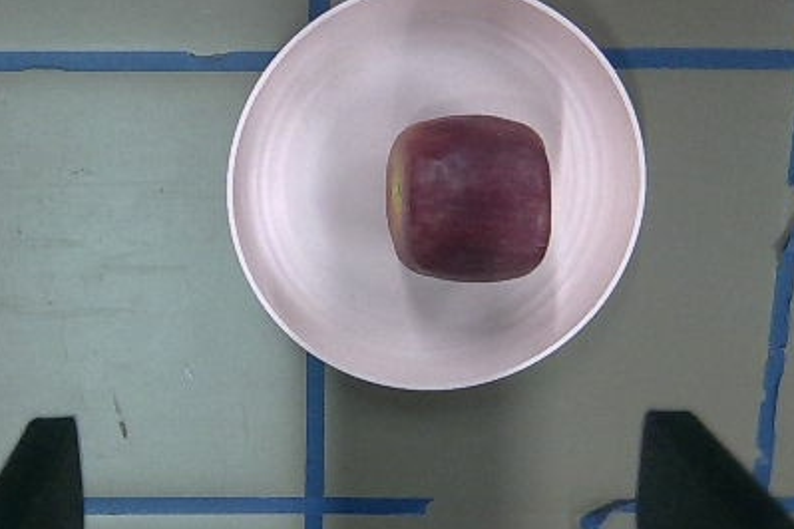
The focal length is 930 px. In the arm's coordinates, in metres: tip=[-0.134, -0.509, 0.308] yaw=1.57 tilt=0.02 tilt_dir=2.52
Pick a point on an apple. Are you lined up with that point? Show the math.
Apple: pixel (466, 176)
Spot straight below the gripper: (319, 175)
Error right in the picture ≈ 0.060 m
Error up in the picture ≈ 0.009 m
Picture right, in the arm's axes = (cos(yaw), sin(yaw)) = (cos(1.57), sin(1.57)) = (0.001, 1.000)
Picture up, in the arm's axes = (-sin(yaw), cos(yaw)) = (-1.000, 0.001)
Move = error right × picture right + error up × picture up = 0.060 × (0.001, 1.000) + 0.009 × (-1.000, 0.001) = (-0.009, 0.060) m
Goal = tip + move = (-0.134, -0.509) + (-0.009, 0.060) = (-0.143, -0.449) m
Length of the move = √((-0.009)² + 0.060²) = 0.061 m
Lined up (within 0.02 m)? 0.061 ≥ 0.02, so no
